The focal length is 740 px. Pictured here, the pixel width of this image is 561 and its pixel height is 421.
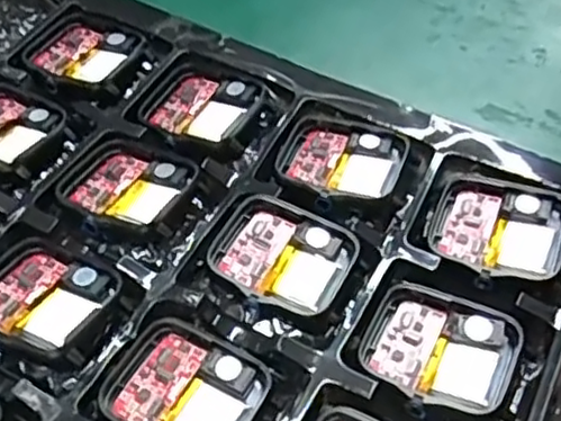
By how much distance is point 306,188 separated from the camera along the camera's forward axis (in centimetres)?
25.1

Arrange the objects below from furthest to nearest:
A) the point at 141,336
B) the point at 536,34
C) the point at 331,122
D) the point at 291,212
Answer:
the point at 536,34 > the point at 331,122 > the point at 291,212 > the point at 141,336

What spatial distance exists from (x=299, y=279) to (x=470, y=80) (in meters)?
0.14

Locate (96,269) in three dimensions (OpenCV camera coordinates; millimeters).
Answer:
(-58, 19, 230)

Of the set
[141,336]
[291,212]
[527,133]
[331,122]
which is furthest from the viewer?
[527,133]

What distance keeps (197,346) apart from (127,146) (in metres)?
0.08

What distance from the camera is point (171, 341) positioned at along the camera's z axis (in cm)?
22.0

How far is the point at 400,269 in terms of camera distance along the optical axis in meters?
0.24

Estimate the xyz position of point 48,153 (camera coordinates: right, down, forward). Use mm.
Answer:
(-83, -20, 263)

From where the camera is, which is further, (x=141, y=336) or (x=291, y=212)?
(x=291, y=212)

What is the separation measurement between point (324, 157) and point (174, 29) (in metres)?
0.09

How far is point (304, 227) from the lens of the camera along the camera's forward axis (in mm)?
244

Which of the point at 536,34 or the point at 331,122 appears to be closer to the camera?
the point at 331,122

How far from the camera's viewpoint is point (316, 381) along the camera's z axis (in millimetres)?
214

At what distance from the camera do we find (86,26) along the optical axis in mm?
302

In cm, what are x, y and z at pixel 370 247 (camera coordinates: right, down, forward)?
(2.9, 1.2, 24.2)

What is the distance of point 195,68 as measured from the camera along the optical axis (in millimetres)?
288

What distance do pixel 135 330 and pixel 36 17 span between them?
0.520ft

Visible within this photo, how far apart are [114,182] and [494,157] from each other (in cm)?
13.2

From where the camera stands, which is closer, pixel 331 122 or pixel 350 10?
pixel 331 122

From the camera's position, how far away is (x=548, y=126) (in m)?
0.31

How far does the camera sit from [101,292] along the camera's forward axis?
8.96 inches

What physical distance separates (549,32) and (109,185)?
0.22 meters
